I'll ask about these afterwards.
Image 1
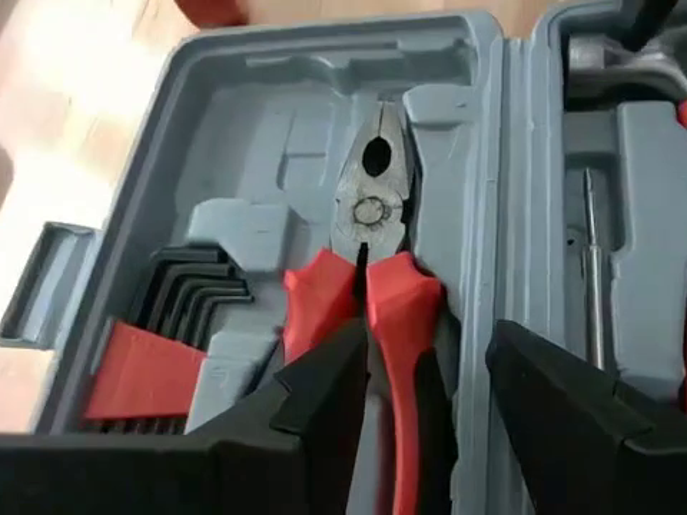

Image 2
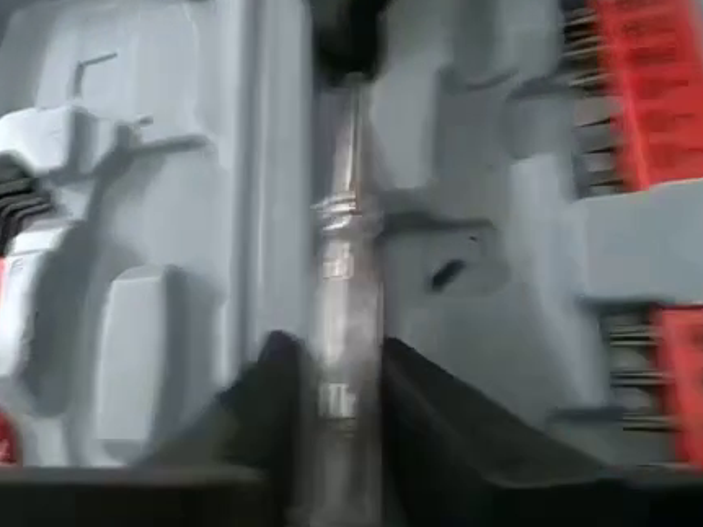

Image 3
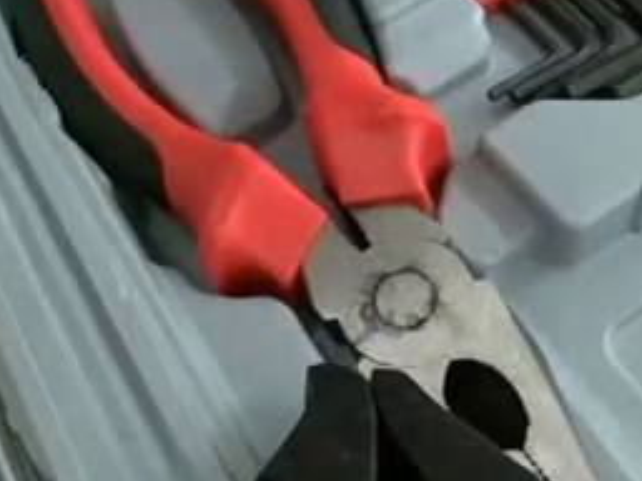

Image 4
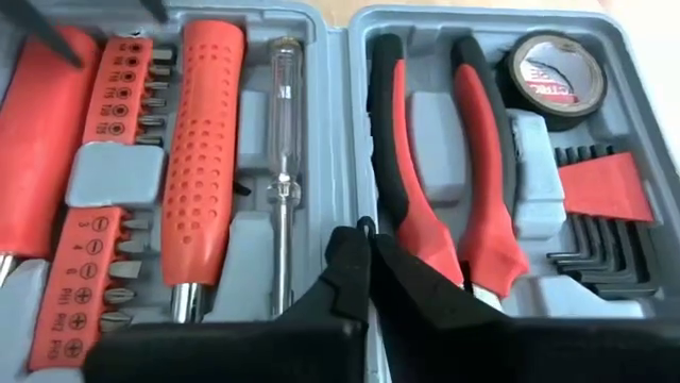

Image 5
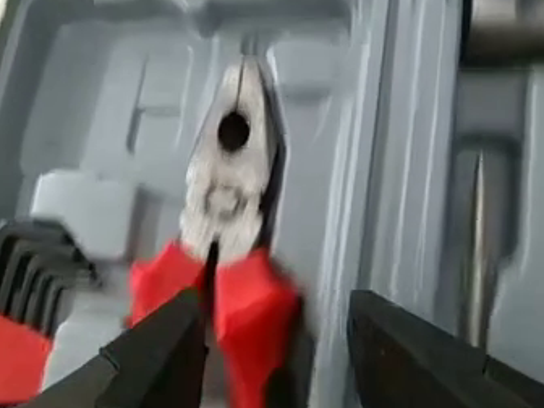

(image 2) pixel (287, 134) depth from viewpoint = 13 centimeters
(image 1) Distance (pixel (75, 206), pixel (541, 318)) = 16 centimeters
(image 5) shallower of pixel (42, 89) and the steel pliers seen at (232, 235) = the steel pliers seen at (232, 235)
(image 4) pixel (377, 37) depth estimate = 14 centimeters
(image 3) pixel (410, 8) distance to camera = 14 centimeters
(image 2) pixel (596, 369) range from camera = 11 centimeters
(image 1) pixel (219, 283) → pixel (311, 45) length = 8 centimeters
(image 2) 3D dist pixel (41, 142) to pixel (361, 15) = 11 centimeters
